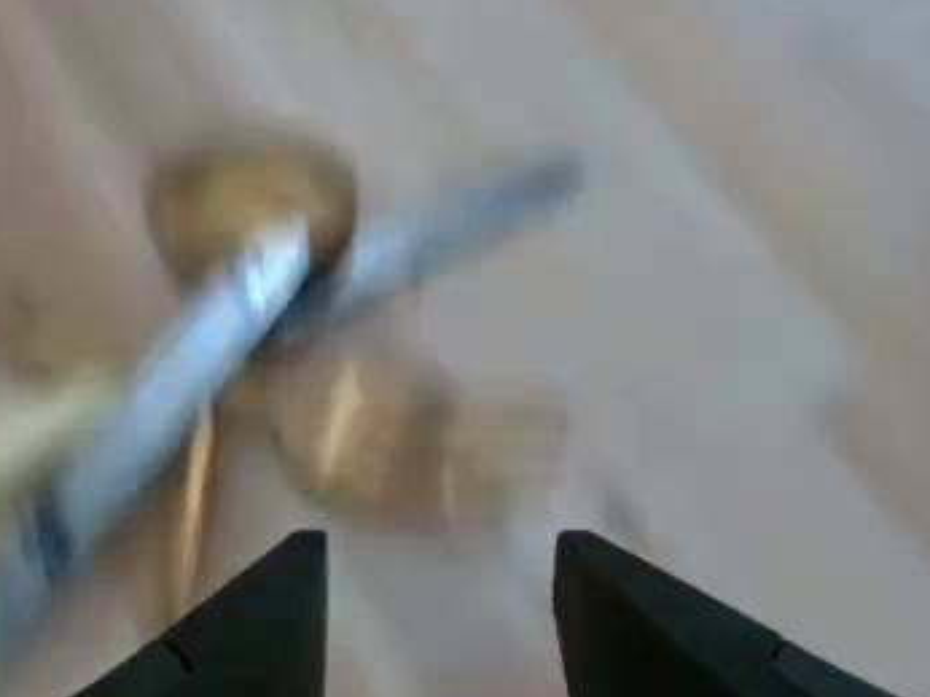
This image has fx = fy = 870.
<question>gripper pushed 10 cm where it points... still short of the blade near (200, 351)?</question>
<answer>Nope.</answer>
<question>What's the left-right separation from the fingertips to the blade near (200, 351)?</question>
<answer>0.045 m to the left, approximately.</answer>
